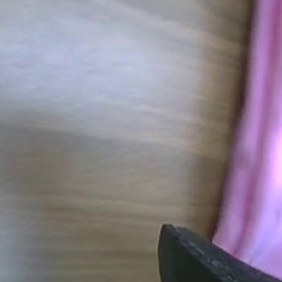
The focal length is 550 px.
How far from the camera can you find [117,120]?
0.764 ft

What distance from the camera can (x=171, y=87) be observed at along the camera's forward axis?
0.805ft

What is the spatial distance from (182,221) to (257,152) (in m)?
0.046

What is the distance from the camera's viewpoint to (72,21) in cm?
21.3

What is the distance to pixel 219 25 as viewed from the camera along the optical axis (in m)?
0.255

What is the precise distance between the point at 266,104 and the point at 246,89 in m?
0.017

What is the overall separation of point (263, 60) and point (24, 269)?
13.7cm

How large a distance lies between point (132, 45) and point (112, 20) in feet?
0.045

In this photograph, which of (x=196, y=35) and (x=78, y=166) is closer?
(x=78, y=166)

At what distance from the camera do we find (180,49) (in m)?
0.245

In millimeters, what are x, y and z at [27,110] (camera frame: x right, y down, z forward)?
(-44, -12, 208)

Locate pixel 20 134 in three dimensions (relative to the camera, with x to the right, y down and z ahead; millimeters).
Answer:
(-47, -3, 208)

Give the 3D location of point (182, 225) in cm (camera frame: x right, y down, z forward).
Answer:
(1.9, 4.0, 26.4)

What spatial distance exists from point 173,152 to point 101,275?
0.064 meters

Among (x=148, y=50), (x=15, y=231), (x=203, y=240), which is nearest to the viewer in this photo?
(x=203, y=240)

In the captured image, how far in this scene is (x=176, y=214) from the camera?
0.261 metres

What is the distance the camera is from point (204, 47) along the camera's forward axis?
252mm

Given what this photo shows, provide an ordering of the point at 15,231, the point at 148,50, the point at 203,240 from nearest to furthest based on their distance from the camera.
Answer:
1. the point at 203,240
2. the point at 15,231
3. the point at 148,50

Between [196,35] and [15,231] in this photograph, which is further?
[196,35]

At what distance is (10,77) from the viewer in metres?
0.202

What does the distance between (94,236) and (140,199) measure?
1.07 inches

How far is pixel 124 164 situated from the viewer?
0.785 feet
